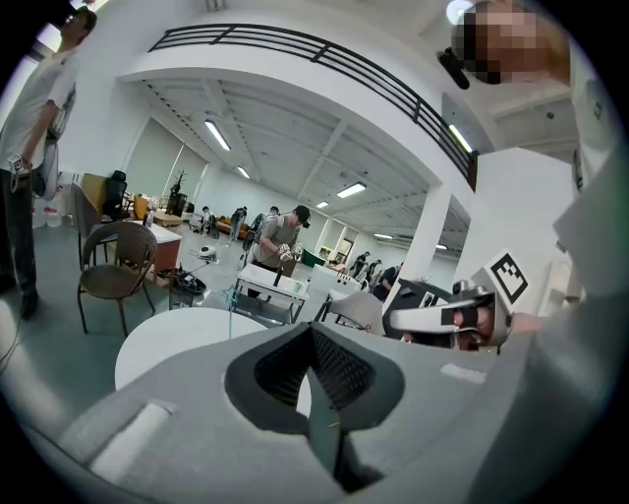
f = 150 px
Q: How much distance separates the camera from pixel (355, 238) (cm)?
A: 462
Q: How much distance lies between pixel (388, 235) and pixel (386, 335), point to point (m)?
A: 4.00
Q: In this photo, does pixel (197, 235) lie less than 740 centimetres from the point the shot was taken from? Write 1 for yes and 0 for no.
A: 1
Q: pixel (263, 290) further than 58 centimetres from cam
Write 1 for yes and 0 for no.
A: 1
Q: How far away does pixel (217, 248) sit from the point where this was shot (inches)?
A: 151
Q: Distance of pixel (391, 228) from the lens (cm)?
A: 442
